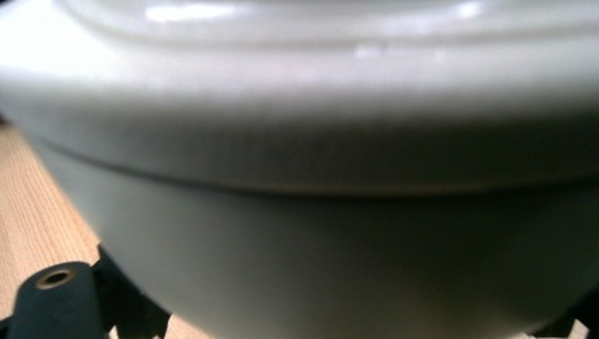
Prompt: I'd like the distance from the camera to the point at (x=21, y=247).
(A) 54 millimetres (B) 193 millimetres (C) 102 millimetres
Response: (B)

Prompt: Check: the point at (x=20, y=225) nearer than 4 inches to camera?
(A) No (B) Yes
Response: (A)

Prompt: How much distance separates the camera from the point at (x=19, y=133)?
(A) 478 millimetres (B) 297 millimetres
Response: (B)

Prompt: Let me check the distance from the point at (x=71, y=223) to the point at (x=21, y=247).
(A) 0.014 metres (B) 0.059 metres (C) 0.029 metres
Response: (C)

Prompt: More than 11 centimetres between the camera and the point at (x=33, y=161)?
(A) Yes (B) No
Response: (A)

